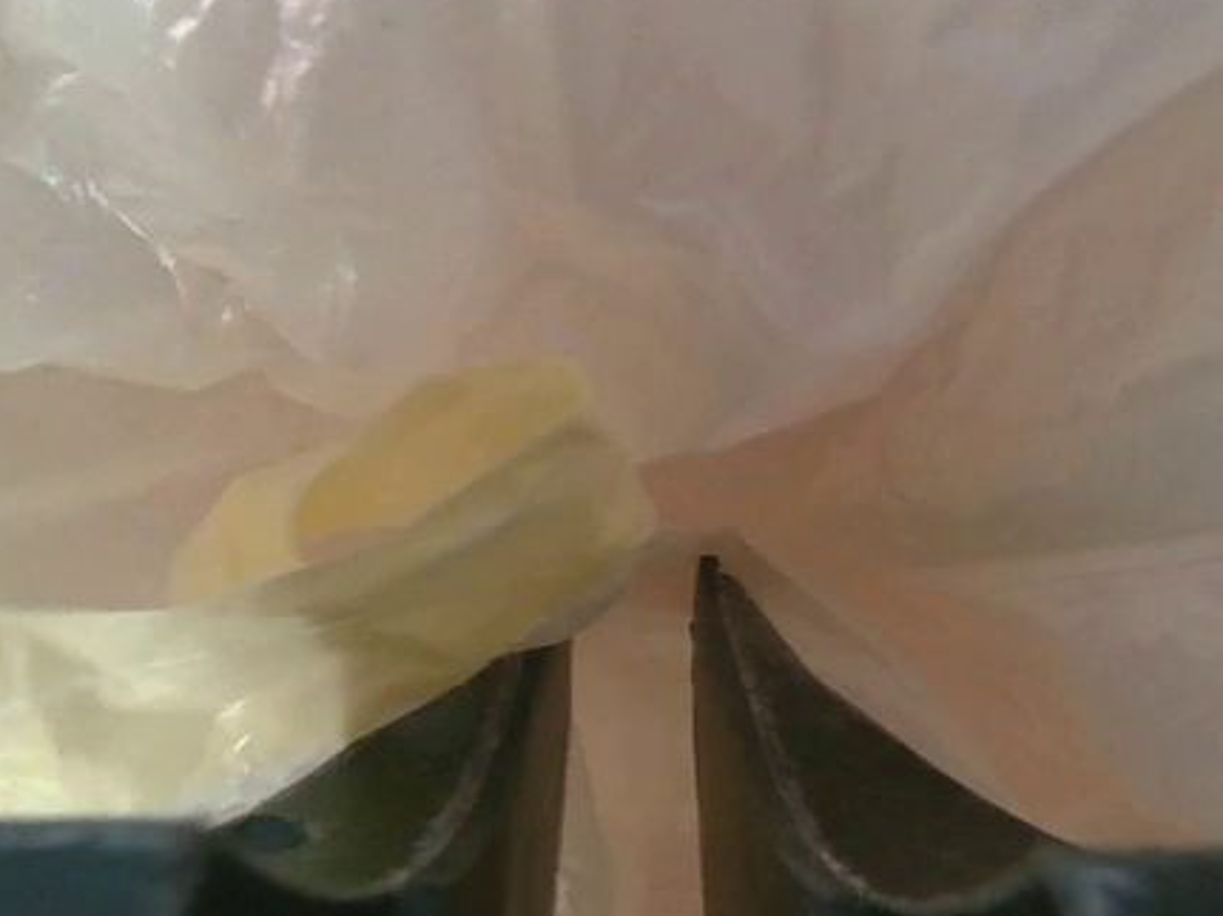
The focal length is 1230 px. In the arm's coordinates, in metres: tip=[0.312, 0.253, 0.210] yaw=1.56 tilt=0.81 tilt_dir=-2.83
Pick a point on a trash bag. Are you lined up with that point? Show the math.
Trash bag: pixel (1139, 172)
Going straight down, the gripper lands at: (628, 597)
Offset right in the picture ≈ 0.056 m
Offset up in the picture ≈ 0.051 m
Picture right, in the arm's axes = (cos(yaw), sin(yaw)) = (cos(1.56), sin(1.56)) = (0.011, 1.000)
Picture up, in the arm's axes = (-sin(yaw), cos(yaw)) = (-1.000, 0.011)
Move = offset right × picture right + offset up × picture up = 0.056 × (0.011, 1.000) + 0.051 × (-1.000, 0.011) = (-0.050, 0.057) m
Target = tip + move = (0.312, 0.253) + (-0.050, 0.057) = (0.262, 0.310) m
Distance to move = √((-0.050)² + 0.057²) = 0.076 m
Lined up (within 0.02 m)? 0.076 ≥ 0.02, so no
